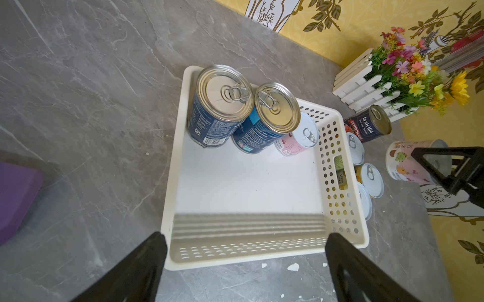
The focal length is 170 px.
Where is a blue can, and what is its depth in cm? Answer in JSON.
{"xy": [274, 117], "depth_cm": 26.3}
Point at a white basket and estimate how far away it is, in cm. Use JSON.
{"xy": [249, 206], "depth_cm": 31.6}
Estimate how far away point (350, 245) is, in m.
0.079
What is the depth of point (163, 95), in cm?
31.7
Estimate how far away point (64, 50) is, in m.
0.272
